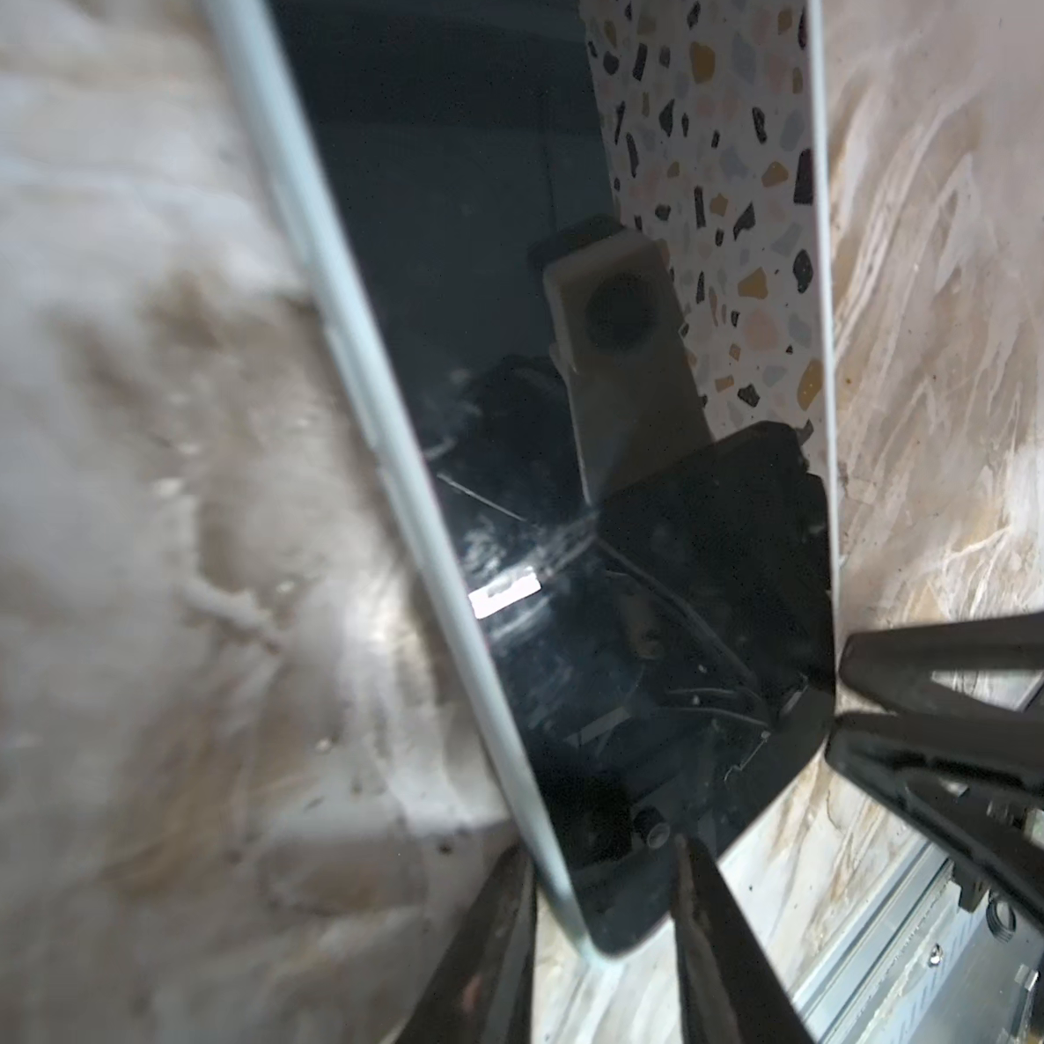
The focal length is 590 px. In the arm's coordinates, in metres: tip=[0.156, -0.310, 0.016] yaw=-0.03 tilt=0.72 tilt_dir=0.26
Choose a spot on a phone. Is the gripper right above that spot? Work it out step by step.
Phone: pixel (591, 583)
Spot straight below the gripper: (580, 871)
Offset right in the picture: about 0.003 m
Offset up in the picture: about 0.046 m
Picture right, in the arm's axes = (cos(yaw), sin(yaw)) = (cos(-0.03), sin(-0.03)) = (1.000, -0.030)
Picture up, in the arm's axes = (-sin(yaw), cos(yaw)) = (0.030, 1.000)
Move = offset right * picture right + offset up * picture up = 0.003 * (1.000, -0.030) + 0.046 * (0.030, 1.000) = (0.004, 0.046) m
Target = tip + move = (0.156, -0.310) + (0.004, 0.046) = (0.160, -0.264) m
Length of the move = sqrt(0.004^2 + 0.046^2) = 0.046 m
Lined up (within 0.02 m)? 0.046 >= 0.02, so no
